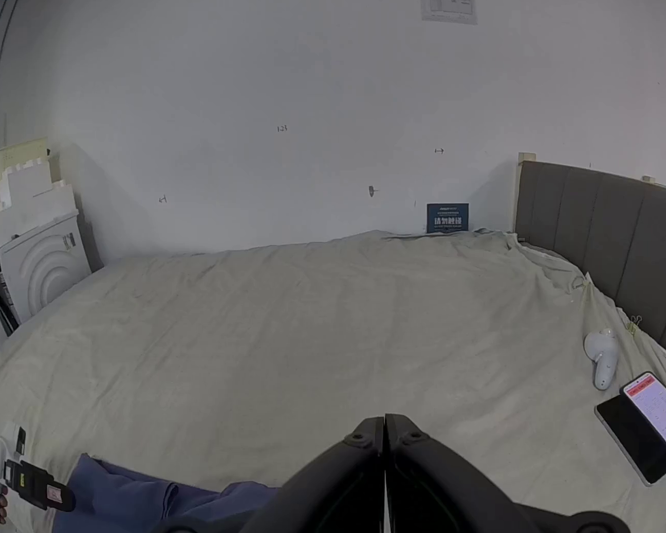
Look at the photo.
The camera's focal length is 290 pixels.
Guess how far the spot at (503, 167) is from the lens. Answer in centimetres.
102 centimetres
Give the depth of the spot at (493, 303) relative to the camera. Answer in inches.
22 inches
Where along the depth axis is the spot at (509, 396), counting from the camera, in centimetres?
33 centimetres
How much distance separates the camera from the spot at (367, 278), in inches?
30 inches
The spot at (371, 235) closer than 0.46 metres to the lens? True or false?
False
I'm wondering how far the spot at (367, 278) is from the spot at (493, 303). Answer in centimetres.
32 centimetres
